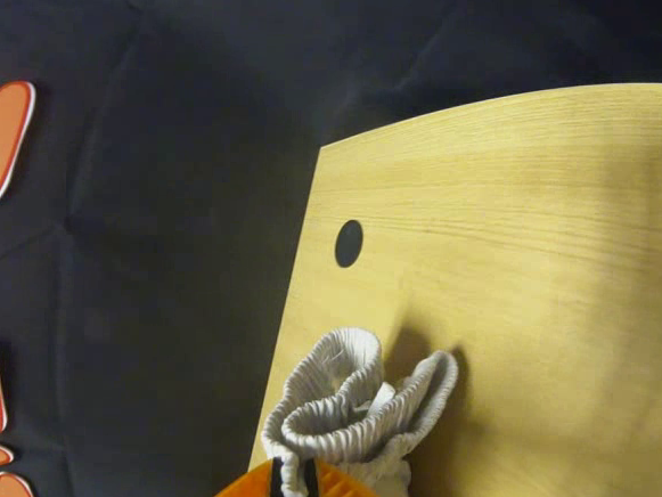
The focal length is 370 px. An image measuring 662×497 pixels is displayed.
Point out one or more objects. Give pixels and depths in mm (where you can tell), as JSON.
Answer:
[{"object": "ribbed waistband", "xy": [359, 401]}, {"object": "table", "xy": [581, 287], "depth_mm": 155}]

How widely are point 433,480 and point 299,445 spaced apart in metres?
0.136

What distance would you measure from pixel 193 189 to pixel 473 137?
1.077ft

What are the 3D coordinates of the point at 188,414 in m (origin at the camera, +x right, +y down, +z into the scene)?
(-0.211, 0.277, 0.460)

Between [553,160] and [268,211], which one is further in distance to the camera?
[268,211]

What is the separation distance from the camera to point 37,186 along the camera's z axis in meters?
0.304

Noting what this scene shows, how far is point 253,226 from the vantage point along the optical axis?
0.484 metres

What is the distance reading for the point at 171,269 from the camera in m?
0.426

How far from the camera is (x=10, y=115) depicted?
26.4 centimetres

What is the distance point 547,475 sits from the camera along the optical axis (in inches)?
5.01

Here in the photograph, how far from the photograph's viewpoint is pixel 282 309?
1.706 ft

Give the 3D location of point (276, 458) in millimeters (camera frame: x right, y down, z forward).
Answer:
(-19, 91, 117)

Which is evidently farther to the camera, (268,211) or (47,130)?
(268,211)

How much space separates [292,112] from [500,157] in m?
0.341

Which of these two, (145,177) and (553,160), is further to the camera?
(145,177)

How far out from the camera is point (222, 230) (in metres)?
0.460

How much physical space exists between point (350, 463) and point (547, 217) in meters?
0.179

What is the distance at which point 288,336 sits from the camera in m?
0.484
